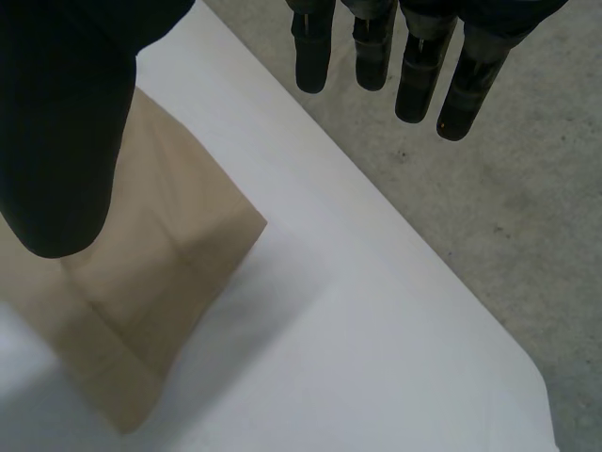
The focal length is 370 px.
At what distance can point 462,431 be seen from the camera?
374 mm

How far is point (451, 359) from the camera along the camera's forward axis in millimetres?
454

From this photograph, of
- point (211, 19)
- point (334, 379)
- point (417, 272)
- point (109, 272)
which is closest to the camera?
point (109, 272)

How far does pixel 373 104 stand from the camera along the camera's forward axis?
664 millimetres

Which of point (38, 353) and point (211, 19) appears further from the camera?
point (211, 19)

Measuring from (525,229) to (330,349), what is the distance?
446mm

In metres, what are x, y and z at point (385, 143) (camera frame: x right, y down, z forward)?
(0.159, -0.144, 0.672)

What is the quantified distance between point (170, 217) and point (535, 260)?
579 millimetres

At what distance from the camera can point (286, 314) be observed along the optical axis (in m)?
0.32

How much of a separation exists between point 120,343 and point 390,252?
40.3 centimetres

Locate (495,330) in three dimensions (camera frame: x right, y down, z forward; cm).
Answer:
(33.1, 18.1, 61.6)

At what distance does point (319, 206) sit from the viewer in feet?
1.61

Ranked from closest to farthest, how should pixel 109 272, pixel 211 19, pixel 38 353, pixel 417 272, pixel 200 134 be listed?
pixel 38 353, pixel 109 272, pixel 200 134, pixel 417 272, pixel 211 19

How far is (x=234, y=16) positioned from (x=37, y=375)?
2.470 ft

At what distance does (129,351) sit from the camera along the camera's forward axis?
0.22m

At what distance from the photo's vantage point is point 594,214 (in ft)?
1.80

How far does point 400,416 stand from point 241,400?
0.17 meters

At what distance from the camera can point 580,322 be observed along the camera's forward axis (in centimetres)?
59.3

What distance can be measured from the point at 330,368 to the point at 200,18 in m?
0.66

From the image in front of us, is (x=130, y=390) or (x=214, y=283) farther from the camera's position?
(x=214, y=283)

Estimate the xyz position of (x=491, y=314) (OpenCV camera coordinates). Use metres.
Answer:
(0.343, 0.163, 0.652)

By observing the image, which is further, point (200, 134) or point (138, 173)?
point (200, 134)

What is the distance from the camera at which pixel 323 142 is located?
0.67 meters
